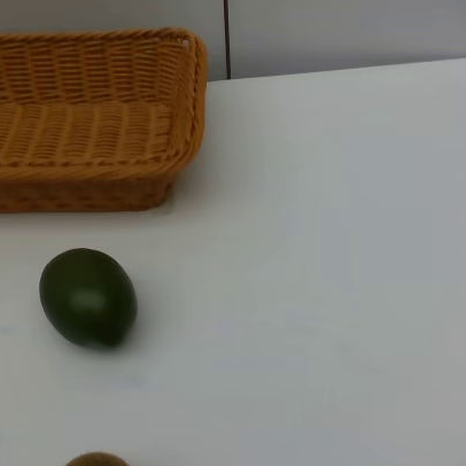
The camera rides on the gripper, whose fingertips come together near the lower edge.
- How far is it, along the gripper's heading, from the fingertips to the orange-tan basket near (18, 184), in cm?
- 40.3 centimetres.
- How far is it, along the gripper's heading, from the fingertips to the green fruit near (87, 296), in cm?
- 29.2 centimetres.
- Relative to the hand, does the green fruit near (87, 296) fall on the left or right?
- Left.
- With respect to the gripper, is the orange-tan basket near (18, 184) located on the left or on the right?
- Left.
